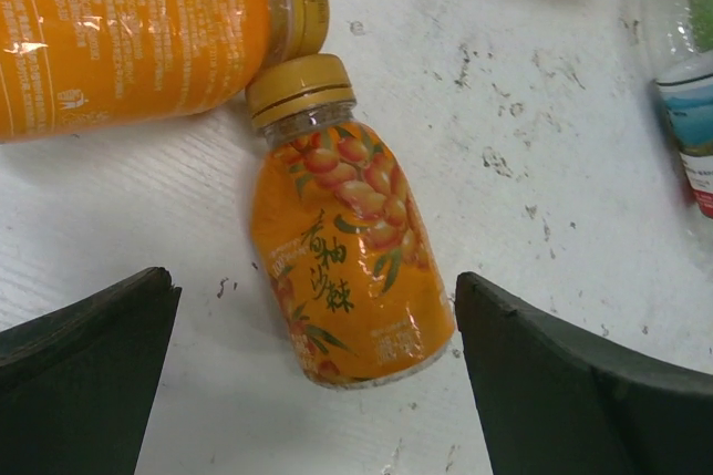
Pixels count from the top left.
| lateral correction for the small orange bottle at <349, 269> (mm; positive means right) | 12 |
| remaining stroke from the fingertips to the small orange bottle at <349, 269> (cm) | 0.6 |
